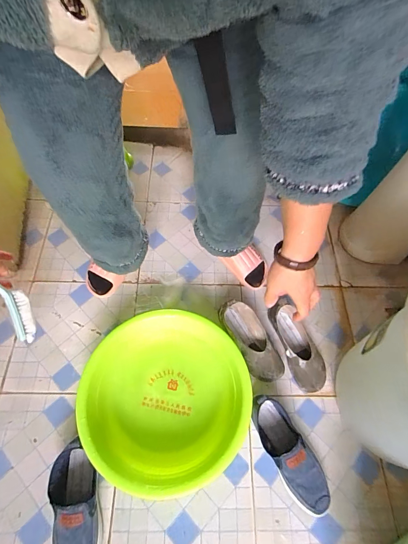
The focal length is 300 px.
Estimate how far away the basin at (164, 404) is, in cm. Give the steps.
Opposite edges: (163, 309), (163, 500)
Actual size parallel to the image plane: about 43.6 cm
Size in pixels = 500 - 309 = 191 px
Distance from the camera = focal length * actual size / size in pixels = 300 * 43.6 / 191 = 68.5 cm
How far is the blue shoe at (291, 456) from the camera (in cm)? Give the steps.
Opposite edges: (258, 395), (324, 514)
Actual size parallel to the image plane: about 30.1 cm
Size in pixels = sqrt((324 - 258)^2 + (514 - 395)^2) = 136 px
Distance from the camera = focal length * actual size / size in pixels = 300 * 30.1 / 136 = 66.4 cm
